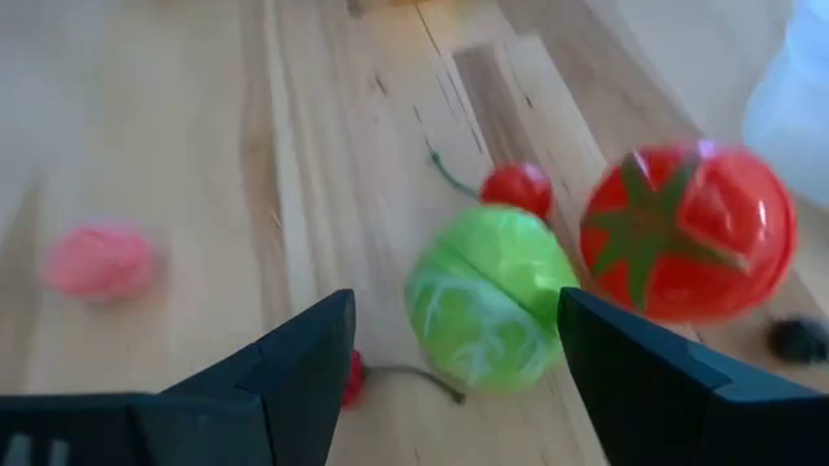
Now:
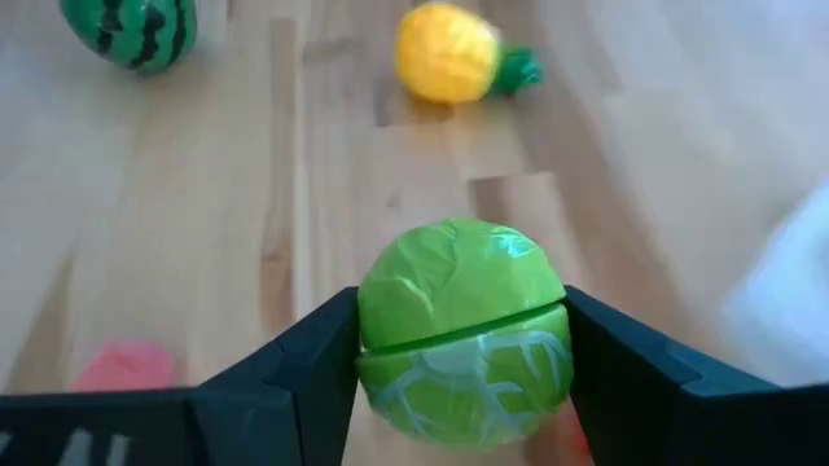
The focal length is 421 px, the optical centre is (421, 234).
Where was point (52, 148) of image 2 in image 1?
[16, 79]
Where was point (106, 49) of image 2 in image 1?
out of view
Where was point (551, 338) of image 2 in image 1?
moved
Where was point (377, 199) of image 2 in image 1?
[358, 81]
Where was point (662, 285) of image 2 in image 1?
[672, 120]
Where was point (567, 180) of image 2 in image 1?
[557, 38]
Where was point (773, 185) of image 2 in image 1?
[781, 13]
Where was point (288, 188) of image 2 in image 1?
[264, 83]
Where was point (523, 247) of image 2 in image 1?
moved
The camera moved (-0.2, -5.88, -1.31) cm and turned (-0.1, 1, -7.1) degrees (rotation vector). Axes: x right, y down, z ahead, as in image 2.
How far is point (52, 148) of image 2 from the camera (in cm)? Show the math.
Match in image 1: (16, 79)
Lens distortion: small
Corrected for the turn = (16, 79) rotated by (0.1, -1, 7.1) degrees = (24, 25)
Disparity in y = 25 - 148 = -123 px
Pixels from centre = 25 - 234 = -209 px
Depth = (focal length · move down - pixels from centre · move ahead) / disparity = (421 · (-5.88) - (-209) · (-1.31)) / (-123) = (-2475.48 - 273.79) / (-123) = -2749.27 / (-123) = 22.4 cm
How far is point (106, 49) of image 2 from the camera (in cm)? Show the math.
Match in image 1: out of view, so can't triangulate
Depth ≈ 21.8 cm
